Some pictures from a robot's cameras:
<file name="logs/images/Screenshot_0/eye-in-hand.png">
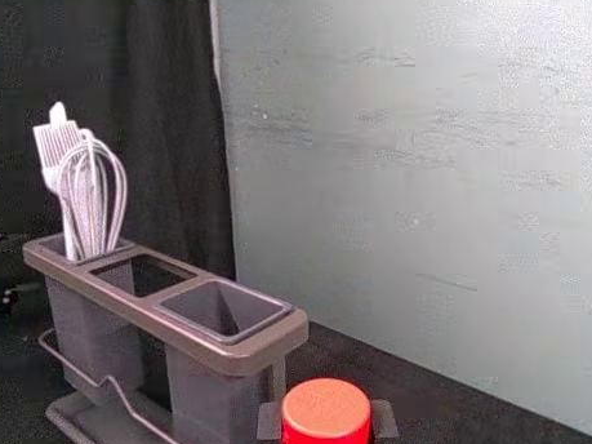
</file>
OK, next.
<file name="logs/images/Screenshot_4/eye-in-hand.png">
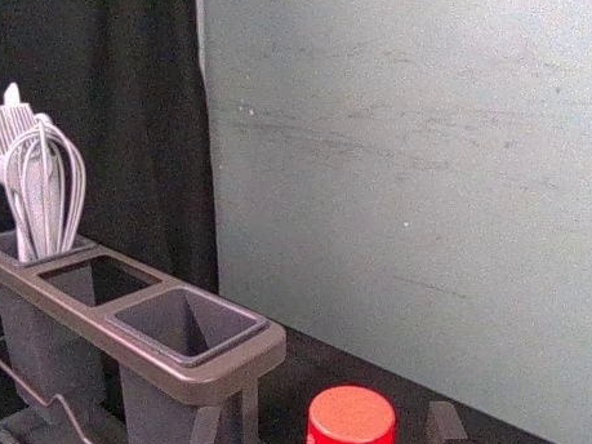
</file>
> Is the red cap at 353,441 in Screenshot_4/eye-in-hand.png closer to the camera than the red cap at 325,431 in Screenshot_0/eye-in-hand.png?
No
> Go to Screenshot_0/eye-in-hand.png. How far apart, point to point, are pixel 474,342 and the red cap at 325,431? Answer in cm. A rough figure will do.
73 cm
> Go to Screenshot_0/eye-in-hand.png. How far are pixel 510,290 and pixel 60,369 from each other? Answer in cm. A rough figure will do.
60 cm
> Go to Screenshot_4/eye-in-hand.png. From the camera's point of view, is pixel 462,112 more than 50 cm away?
Yes
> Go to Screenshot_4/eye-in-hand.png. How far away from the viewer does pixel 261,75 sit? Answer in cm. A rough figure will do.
89 cm
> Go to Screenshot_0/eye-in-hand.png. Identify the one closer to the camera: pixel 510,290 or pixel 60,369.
Pixel 60,369
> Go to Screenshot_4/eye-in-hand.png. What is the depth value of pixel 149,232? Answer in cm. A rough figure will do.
103 cm
